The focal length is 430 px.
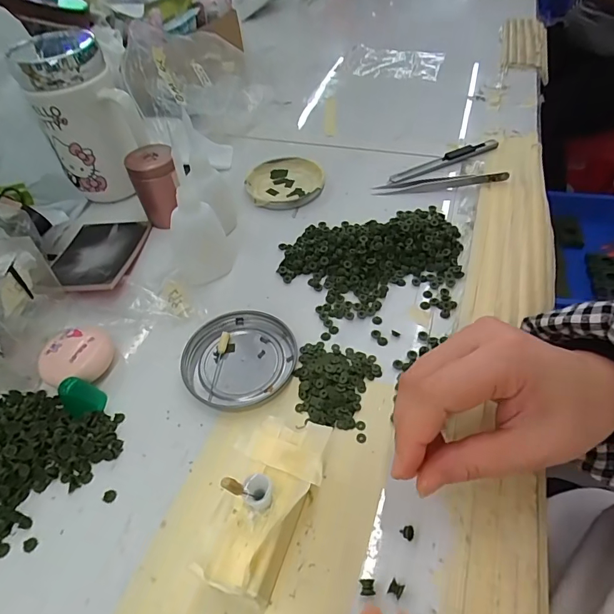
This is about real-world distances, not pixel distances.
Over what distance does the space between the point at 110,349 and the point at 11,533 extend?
0.120 metres

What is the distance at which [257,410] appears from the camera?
0.284 m

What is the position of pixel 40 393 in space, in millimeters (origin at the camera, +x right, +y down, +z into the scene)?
(-187, 61, 303)

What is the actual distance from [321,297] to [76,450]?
19.6 cm

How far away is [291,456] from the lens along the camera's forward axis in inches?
8.96

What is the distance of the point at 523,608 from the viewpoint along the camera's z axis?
0.207m

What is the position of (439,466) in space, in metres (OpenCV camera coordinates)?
(0.062, 0.074, 0.201)

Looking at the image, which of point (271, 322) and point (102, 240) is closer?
point (271, 322)

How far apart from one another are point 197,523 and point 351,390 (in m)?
0.119

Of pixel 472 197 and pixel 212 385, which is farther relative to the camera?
pixel 472 197

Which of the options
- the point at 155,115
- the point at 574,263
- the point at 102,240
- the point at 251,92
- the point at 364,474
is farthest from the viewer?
the point at 574,263

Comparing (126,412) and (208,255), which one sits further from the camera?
(208,255)

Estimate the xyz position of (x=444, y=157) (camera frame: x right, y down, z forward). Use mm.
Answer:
(144, -157, 454)

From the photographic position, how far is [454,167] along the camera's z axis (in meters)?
0.453

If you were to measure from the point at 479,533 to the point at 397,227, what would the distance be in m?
0.233

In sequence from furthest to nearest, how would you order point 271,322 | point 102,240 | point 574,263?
point 574,263
point 102,240
point 271,322

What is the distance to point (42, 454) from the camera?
0.869ft

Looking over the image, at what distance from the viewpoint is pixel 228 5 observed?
574 millimetres

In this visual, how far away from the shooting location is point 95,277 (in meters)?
0.353

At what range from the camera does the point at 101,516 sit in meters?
0.248

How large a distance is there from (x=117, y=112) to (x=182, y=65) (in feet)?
0.556

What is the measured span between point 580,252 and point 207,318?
3.247 ft

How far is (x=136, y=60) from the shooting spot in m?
0.459
